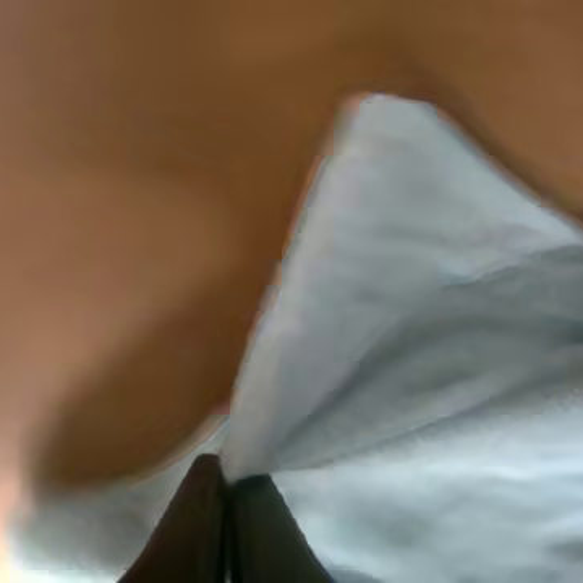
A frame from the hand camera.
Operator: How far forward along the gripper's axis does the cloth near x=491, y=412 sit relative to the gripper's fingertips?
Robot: 5cm
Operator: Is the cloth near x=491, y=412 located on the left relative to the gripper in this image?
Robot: no
